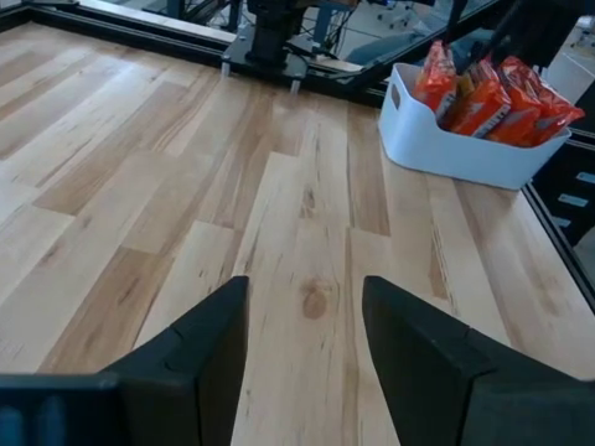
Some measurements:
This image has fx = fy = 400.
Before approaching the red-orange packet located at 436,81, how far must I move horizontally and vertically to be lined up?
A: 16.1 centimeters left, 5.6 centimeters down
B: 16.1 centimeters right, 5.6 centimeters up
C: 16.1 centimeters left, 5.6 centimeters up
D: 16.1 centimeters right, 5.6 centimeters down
B
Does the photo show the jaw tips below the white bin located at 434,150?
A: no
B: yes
B
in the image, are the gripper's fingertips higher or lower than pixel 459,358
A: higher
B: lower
A
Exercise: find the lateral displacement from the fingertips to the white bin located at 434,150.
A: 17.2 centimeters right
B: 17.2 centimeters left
A
